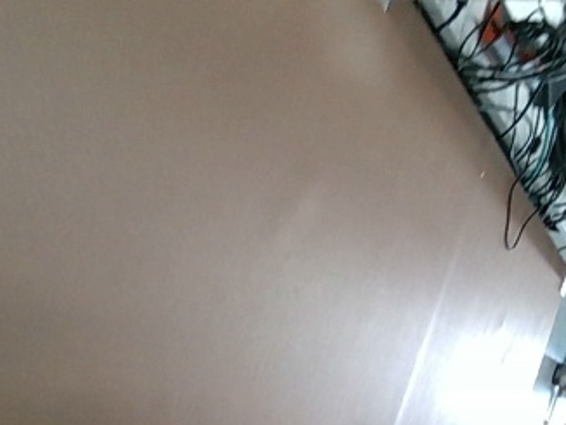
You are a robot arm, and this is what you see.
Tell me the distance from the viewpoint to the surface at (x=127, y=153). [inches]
about 17.7 inches
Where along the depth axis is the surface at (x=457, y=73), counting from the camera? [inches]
about 33.3 inches
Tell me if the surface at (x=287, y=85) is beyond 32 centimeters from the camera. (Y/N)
Y
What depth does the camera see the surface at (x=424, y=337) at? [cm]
about 94.9 centimeters
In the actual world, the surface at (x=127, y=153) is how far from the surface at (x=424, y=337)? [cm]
about 62.3 centimeters
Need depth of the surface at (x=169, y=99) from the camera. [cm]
about 47.3 centimeters
